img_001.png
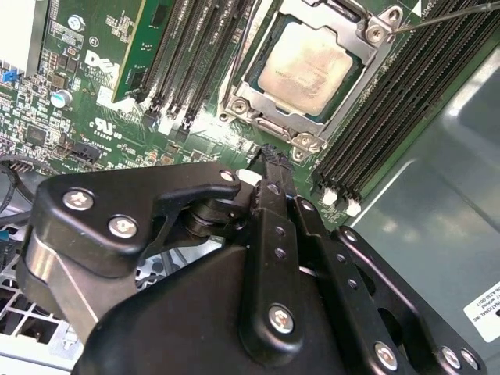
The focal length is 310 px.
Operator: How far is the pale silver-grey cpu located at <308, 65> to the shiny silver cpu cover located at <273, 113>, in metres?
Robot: 0.033 meters
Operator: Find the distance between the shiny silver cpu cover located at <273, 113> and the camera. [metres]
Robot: 0.186 meters
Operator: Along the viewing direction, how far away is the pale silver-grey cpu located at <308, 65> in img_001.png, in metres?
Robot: 0.170 meters
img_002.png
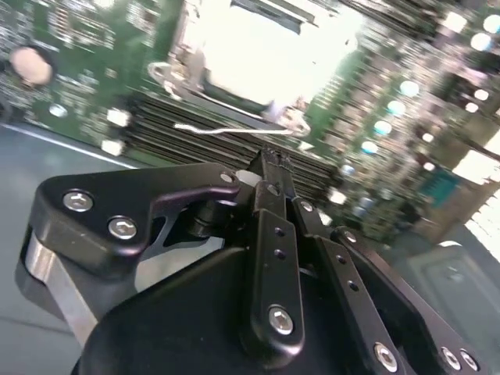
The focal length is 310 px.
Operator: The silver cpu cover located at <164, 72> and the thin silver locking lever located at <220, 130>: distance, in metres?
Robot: 0.048 meters
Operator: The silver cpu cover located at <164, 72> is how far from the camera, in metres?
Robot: 0.179 meters
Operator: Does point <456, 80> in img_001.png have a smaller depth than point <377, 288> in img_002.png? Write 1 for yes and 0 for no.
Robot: 0
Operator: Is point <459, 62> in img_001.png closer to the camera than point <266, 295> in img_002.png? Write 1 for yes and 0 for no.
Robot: 0
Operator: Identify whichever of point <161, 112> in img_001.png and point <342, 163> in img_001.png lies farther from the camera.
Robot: Point <342, 163> in img_001.png
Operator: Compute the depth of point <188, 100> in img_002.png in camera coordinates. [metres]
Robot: 0.187 meters
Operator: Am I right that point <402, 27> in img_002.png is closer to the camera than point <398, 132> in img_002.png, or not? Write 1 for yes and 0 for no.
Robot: 1
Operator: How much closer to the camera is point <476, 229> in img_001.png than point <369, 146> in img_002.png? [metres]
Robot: 0.054 meters
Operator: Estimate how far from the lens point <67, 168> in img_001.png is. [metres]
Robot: 0.211 meters
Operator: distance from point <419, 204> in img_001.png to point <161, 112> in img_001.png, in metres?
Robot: 0.161 meters
